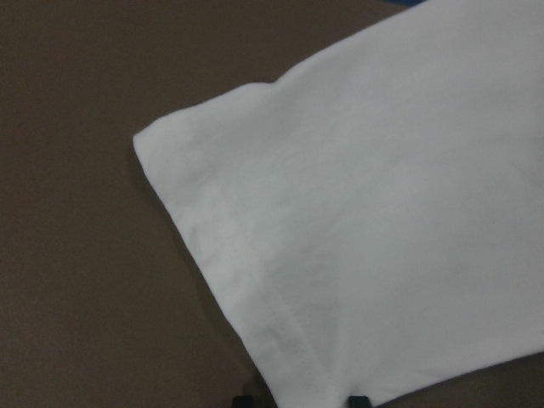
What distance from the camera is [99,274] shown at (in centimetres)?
14.5

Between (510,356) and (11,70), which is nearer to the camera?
(11,70)

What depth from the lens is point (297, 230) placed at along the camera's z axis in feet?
0.491

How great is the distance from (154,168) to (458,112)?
11.7 cm

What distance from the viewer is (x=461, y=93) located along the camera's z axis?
15.3 cm

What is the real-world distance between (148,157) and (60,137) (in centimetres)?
3.2

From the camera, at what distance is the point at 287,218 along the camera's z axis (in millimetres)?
149

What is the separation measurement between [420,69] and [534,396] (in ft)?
0.465

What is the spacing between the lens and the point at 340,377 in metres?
0.153

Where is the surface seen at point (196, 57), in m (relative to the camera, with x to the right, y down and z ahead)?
(-0.028, -0.054, 0.144)

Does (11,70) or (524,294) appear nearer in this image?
(11,70)

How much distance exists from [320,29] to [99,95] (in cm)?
8.4

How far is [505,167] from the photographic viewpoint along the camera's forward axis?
0.511 ft

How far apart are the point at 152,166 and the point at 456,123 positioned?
0.116 metres

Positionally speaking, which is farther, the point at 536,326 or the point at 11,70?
the point at 536,326

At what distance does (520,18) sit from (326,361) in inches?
6.06

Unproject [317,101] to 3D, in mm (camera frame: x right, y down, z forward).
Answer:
(17, -39, 148)

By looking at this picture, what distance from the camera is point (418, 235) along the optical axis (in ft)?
0.505

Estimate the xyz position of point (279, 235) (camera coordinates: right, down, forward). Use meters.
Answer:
(0.003, 0.011, 0.149)

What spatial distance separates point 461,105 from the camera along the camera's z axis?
0.153 metres

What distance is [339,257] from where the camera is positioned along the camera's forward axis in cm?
15.2
